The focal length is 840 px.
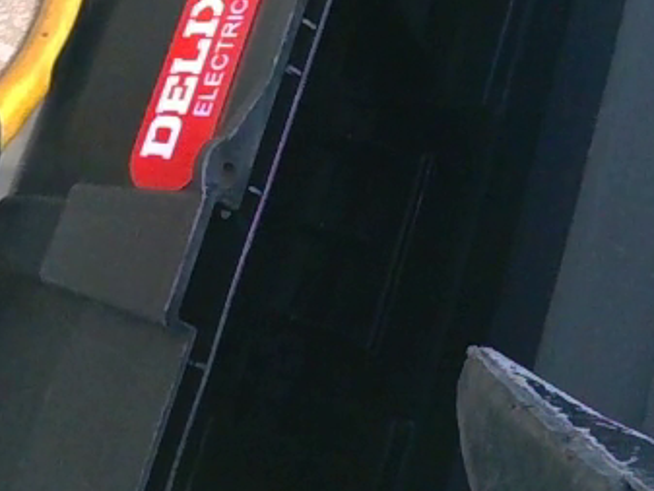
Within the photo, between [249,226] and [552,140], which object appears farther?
[552,140]

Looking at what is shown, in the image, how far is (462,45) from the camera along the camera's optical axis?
400 millimetres

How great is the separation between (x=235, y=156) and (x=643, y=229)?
8.7cm

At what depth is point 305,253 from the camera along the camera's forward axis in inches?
14.66

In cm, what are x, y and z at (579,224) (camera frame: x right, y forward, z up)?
(5.4, 18.6, 0.5)

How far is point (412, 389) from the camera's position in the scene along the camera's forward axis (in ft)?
1.20

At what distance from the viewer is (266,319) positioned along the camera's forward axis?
358 millimetres

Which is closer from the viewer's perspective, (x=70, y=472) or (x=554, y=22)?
(x=70, y=472)

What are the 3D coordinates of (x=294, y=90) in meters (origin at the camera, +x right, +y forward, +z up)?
(-0.008, 0.200, 0.037)

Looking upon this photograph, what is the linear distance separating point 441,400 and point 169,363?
202mm

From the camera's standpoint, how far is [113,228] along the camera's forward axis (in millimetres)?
190

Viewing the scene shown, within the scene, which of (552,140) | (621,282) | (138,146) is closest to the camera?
(621,282)

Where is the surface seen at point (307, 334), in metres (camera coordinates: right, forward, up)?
(-0.010, 0.371, -0.039)

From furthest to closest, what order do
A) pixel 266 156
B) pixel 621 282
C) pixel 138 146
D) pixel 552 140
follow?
pixel 552 140 > pixel 138 146 > pixel 266 156 > pixel 621 282

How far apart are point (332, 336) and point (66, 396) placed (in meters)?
0.20

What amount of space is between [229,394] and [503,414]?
0.23 metres

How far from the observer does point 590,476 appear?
0.303 feet

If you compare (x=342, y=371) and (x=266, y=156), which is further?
(x=342, y=371)

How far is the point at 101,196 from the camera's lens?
0.20m

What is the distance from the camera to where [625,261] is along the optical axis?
0.581 feet

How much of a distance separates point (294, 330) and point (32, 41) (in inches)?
6.84

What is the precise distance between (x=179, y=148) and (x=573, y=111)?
7.23 inches

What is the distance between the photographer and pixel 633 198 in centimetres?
18.1
